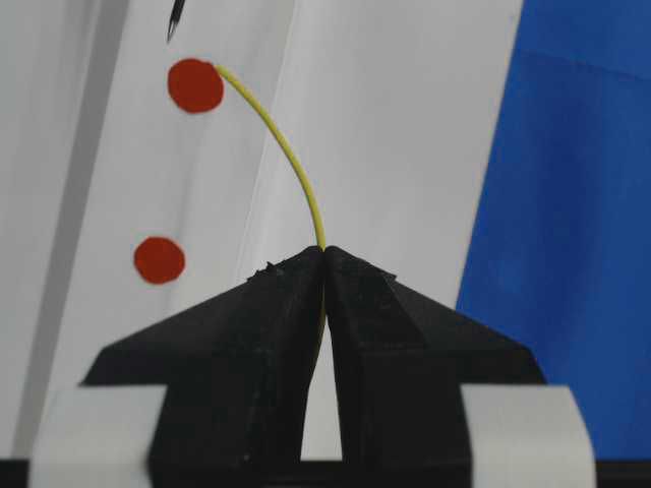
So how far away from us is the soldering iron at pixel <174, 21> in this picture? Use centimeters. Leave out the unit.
21.2
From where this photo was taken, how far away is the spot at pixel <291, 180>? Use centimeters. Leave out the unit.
23.3
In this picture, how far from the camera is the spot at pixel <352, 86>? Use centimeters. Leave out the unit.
23.3
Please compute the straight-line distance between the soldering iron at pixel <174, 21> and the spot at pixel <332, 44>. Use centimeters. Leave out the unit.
5.5
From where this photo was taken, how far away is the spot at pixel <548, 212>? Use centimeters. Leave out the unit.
25.3
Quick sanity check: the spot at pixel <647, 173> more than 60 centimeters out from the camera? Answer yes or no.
no
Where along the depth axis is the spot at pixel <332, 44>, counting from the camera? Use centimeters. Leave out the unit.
23.0
